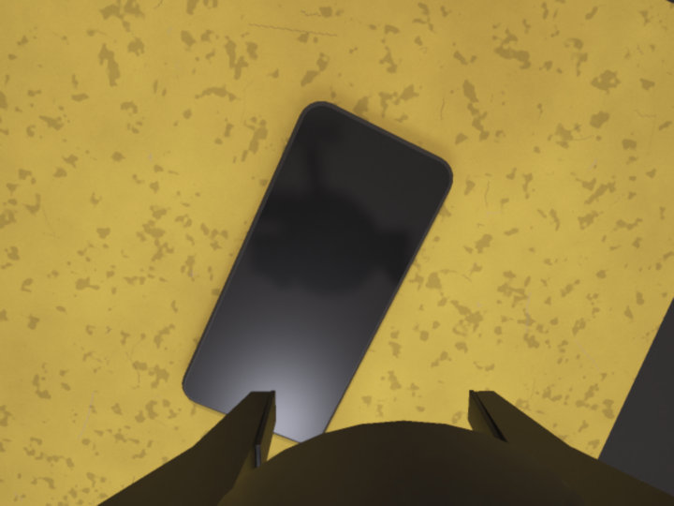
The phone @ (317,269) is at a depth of 23 centimetres.
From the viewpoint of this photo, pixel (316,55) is 22 centimetres away.
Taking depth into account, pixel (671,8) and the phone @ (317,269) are 19 centimetres apart.
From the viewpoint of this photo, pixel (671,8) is 22 centimetres away.
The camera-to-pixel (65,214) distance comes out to 23 centimetres.
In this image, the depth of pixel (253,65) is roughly 22 centimetres.
